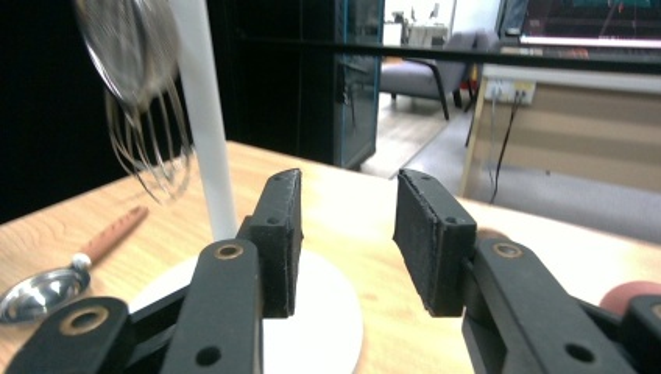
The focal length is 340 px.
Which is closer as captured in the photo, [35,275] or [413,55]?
[35,275]

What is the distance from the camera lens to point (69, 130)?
99.4cm

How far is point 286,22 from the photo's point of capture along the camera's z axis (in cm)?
132.9

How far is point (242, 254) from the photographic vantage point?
0.226 feet

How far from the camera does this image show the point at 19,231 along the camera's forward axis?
16.89 inches

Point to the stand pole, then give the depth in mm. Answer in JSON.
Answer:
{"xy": [205, 117], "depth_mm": 198}

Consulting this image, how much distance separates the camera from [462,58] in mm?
1005

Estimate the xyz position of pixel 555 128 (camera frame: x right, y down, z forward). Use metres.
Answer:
(0.876, -0.226, 1.303)

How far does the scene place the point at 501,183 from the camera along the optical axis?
2022mm

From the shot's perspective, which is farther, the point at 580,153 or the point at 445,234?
the point at 580,153

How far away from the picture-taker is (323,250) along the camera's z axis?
39.5 centimetres

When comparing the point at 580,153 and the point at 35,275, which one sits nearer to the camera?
the point at 35,275

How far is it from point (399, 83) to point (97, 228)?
288.4cm

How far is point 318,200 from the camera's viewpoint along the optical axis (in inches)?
19.67

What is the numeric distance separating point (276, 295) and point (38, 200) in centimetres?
122.2

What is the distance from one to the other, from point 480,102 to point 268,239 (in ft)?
4.937

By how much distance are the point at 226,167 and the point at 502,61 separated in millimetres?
999

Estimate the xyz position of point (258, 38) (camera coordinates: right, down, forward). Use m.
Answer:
(-0.290, -0.602, 1.368)
